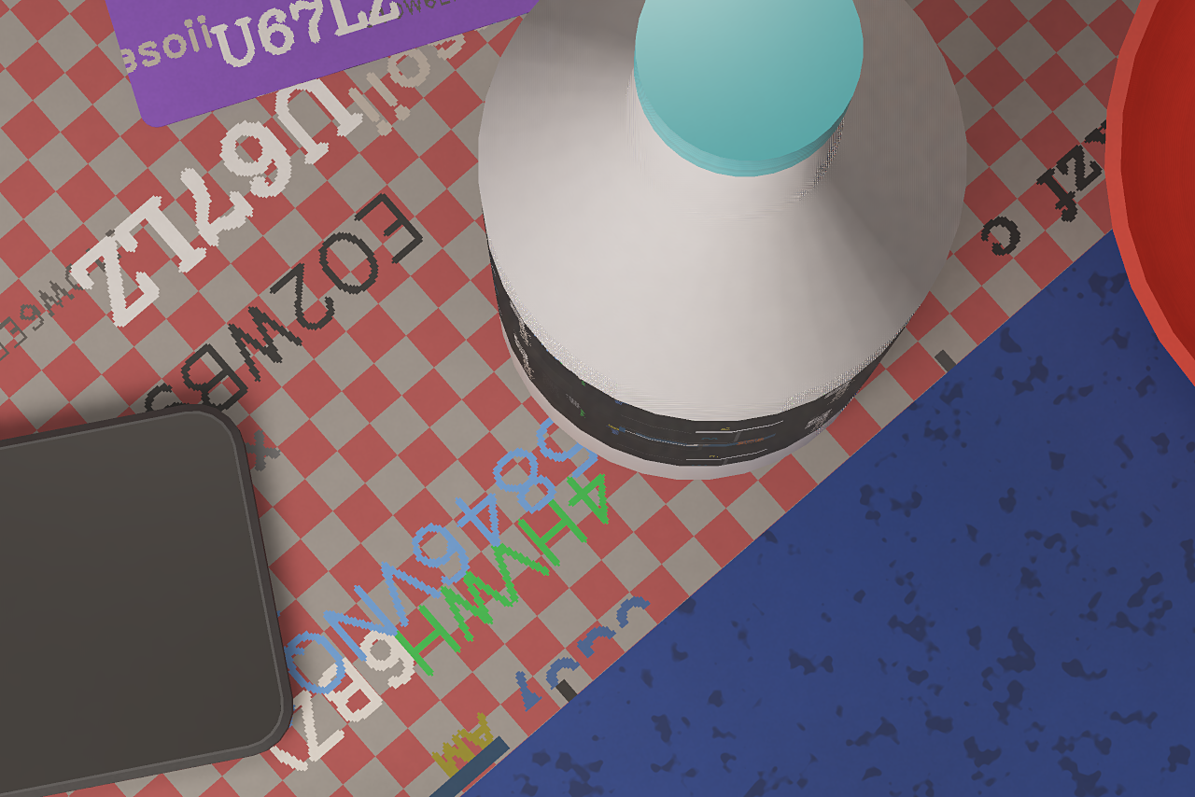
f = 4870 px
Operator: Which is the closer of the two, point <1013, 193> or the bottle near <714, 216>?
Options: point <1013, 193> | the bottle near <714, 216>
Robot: the bottle near <714, 216>
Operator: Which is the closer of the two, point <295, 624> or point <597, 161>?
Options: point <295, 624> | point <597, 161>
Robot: point <597, 161>
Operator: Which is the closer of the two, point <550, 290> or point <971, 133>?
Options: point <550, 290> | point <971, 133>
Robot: point <550, 290>
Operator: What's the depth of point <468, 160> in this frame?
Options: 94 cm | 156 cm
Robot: 94 cm
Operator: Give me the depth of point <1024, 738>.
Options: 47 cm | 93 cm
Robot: 93 cm
